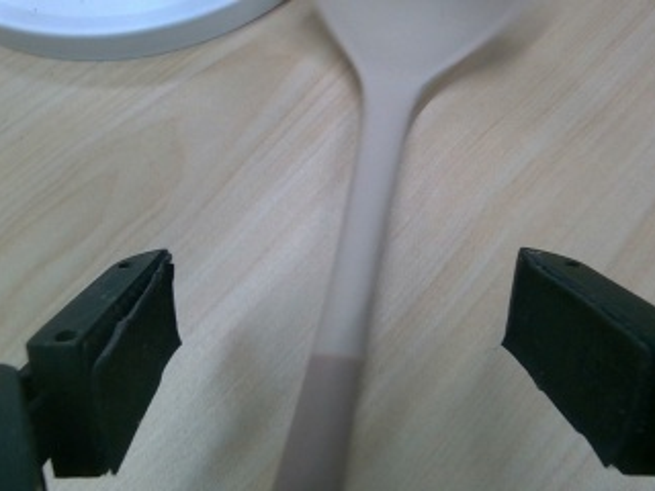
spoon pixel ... (367, 236)
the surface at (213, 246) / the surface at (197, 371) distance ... 1.6 inches
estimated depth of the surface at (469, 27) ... 7.2 inches
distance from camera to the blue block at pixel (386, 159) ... not in frame
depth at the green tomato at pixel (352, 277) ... no green tomato visible
